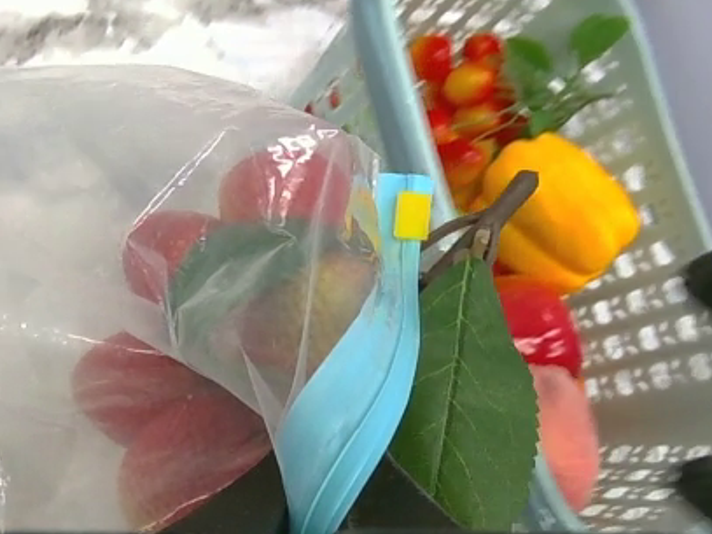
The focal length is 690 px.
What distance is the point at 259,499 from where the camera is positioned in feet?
0.286

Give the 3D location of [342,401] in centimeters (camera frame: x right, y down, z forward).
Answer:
(-0.2, 2.0, 10.3)

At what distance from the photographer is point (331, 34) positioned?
48.9 cm

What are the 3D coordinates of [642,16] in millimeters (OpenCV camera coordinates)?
(322, -279, 787)

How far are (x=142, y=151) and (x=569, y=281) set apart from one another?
0.228 metres

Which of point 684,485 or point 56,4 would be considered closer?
point 684,485

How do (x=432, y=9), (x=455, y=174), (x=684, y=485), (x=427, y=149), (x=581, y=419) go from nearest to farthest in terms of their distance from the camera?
(x=684, y=485) → (x=427, y=149) → (x=581, y=419) → (x=432, y=9) → (x=455, y=174)

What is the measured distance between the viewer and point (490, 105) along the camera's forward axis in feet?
1.235

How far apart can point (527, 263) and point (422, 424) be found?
0.240 meters

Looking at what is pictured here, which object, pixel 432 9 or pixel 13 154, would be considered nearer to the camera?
pixel 13 154

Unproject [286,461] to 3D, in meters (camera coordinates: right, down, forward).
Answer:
(-0.010, 0.029, 0.099)

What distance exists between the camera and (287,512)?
0.273 ft

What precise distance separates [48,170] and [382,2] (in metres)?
0.168

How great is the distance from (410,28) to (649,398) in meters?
0.249

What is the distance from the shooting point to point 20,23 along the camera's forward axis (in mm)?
361

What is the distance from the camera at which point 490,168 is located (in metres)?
0.378

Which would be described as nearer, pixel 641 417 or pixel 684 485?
pixel 684 485

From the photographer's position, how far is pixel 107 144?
0.328m

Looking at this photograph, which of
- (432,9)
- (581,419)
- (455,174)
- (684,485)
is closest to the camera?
(684,485)

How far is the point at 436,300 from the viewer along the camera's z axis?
16.6cm

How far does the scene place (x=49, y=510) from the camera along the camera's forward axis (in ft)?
0.891

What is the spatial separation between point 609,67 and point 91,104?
27.5cm

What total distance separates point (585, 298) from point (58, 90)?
0.318 metres
